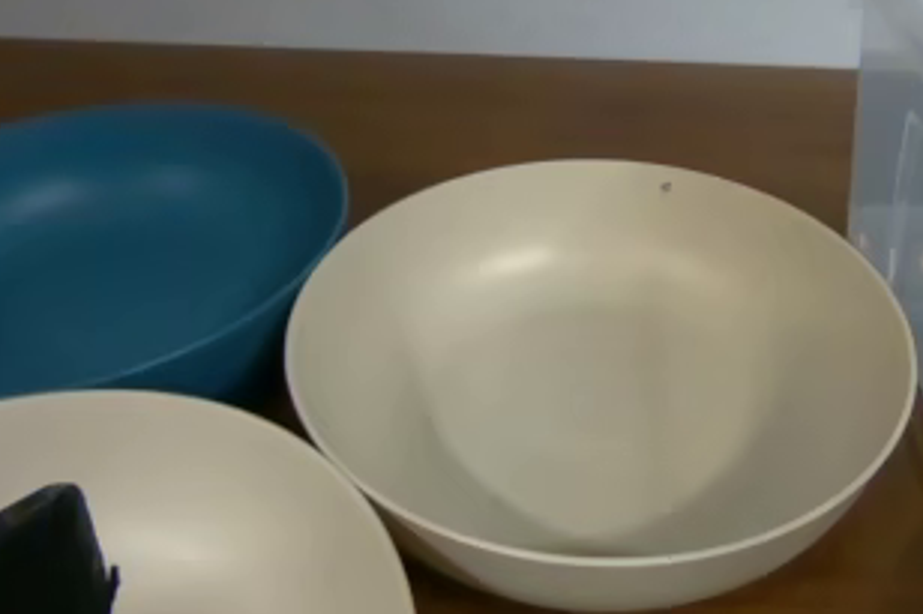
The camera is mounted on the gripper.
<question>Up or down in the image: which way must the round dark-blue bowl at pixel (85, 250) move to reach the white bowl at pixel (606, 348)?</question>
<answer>Down.</answer>
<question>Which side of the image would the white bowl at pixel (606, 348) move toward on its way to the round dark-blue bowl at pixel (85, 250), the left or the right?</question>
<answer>Left.</answer>
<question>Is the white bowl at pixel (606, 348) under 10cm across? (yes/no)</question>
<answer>No.</answer>
